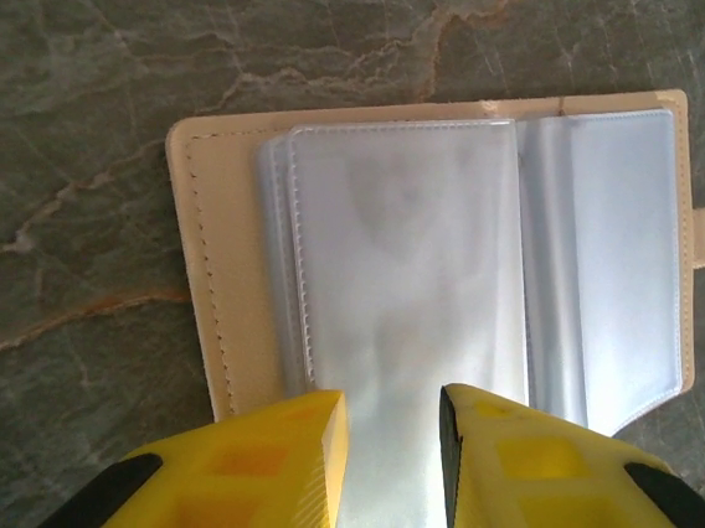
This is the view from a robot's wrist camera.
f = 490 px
(1) What's the fingertip-to-target distance if the target is the beige wallet? Round it. Reply in plain English.
Solution: 6 cm in a straight line.
